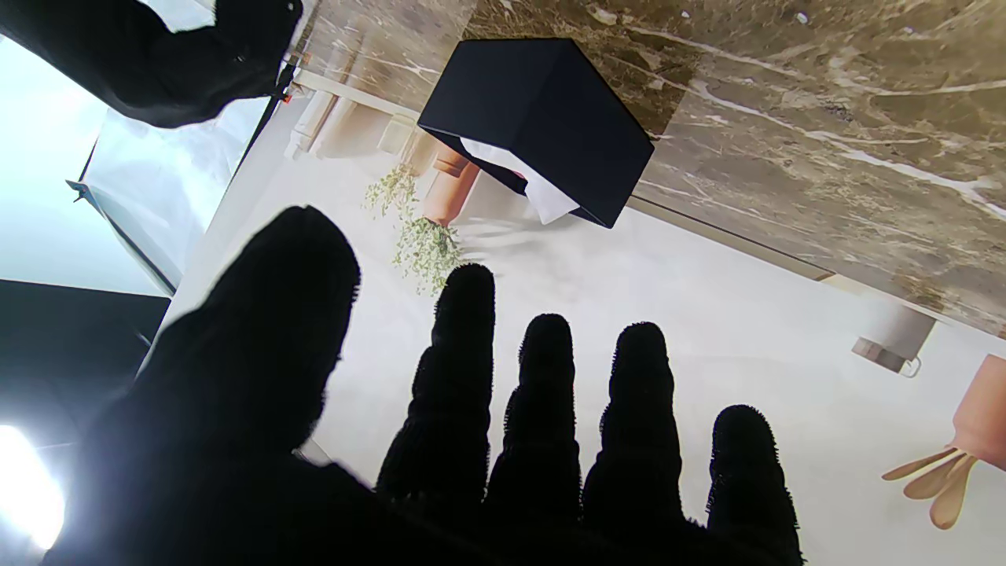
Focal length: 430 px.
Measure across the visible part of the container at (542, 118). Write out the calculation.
Actual span ≈ 17.5 cm
Edges: (454, 51), (633, 190)
Span in the image = √((633 − 454)² + (190 − 51)²) = 227 px
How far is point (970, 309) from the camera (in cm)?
33.4
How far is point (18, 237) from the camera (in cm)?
200.6
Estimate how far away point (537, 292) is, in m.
0.663
